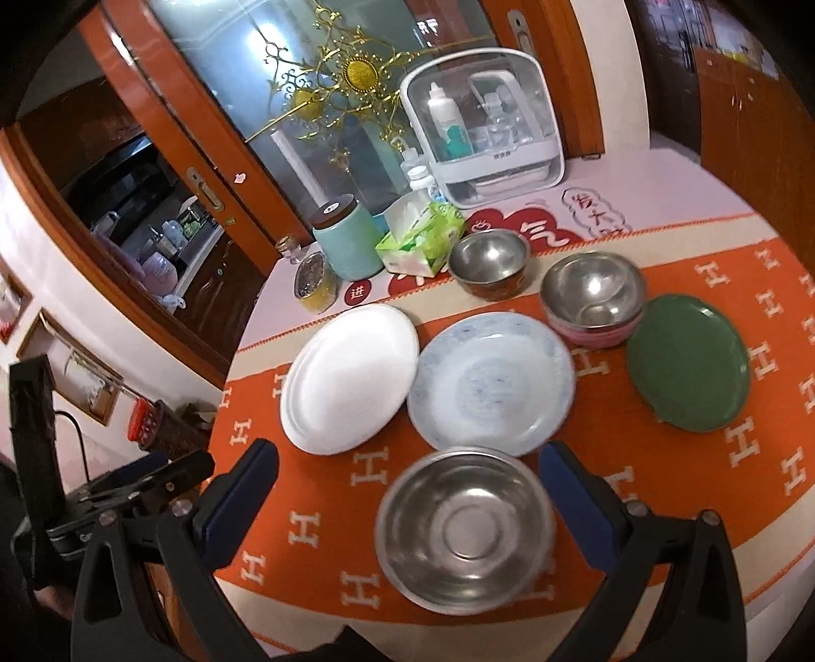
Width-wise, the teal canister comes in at 10 centimeters.
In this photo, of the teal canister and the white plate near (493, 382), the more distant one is the teal canister.
